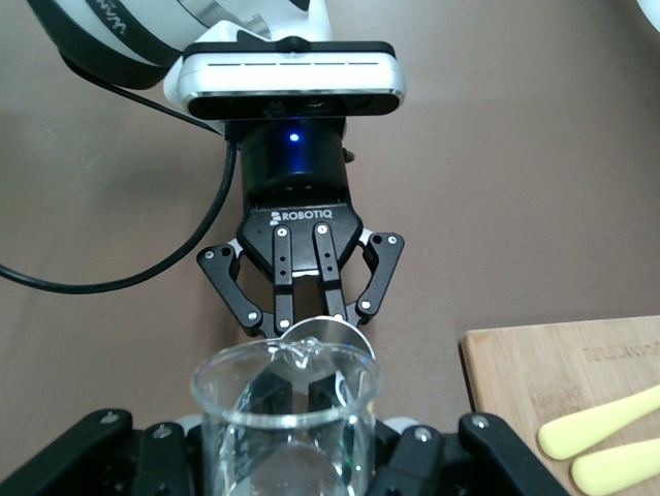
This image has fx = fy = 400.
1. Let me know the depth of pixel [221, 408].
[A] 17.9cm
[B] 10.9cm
[B]
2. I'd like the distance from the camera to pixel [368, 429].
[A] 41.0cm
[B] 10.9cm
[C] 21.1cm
[B]
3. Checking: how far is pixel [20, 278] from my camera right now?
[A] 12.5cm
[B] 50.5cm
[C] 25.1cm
[C]
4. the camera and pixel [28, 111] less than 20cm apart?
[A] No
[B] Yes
[A]
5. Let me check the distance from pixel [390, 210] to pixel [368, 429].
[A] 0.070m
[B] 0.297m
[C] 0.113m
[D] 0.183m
[B]
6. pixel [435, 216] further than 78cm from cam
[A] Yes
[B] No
[B]
